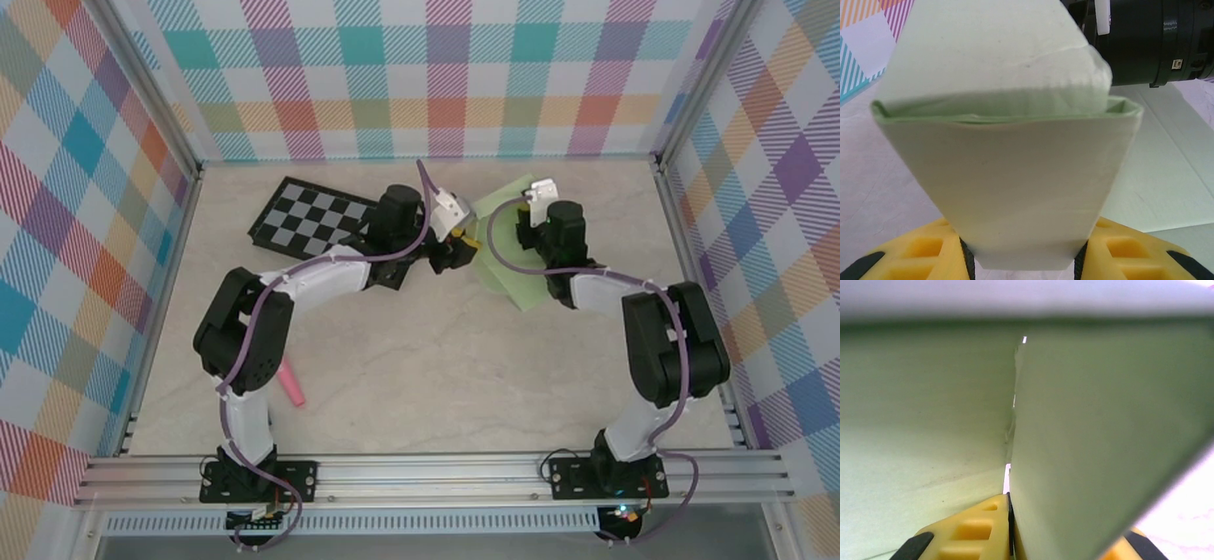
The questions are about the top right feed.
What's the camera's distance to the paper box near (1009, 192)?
About 5 cm.
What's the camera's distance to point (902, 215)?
About 25 cm.
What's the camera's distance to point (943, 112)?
About 4 cm.
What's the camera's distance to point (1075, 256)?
About 8 cm.
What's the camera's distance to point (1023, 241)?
About 7 cm.
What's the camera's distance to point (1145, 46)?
About 13 cm.
